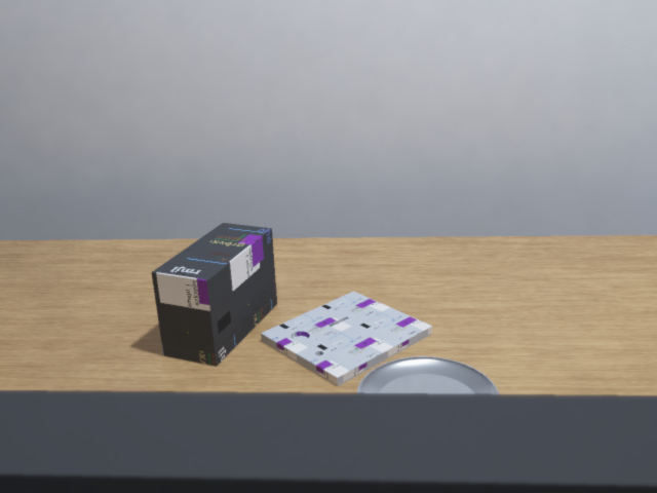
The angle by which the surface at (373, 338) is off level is 0°.
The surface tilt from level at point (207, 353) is 90°.
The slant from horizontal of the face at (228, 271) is 89°.
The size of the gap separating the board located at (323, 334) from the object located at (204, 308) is 2.1 cm.
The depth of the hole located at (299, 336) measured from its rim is 0.6 cm.
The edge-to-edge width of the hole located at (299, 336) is 2.2 cm.
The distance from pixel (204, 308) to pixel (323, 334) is 13.9 cm.
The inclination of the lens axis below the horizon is 23°.
